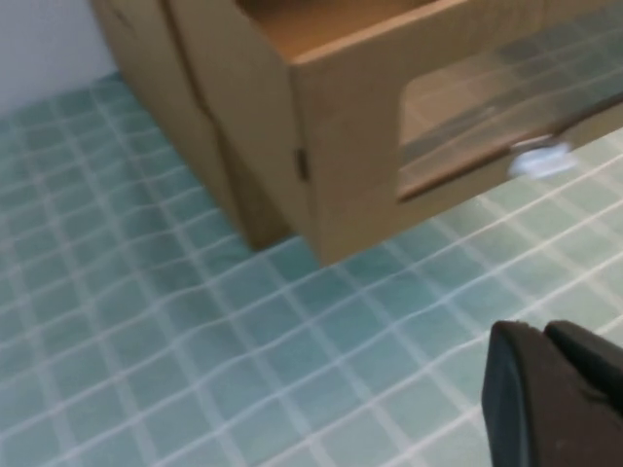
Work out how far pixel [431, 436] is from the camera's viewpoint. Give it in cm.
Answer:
35.9
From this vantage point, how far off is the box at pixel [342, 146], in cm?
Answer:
25.2
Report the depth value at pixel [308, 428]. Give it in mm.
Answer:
372
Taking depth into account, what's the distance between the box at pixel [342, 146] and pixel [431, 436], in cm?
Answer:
20.0
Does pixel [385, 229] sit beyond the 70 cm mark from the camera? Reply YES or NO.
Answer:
NO
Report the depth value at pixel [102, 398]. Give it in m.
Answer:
0.407
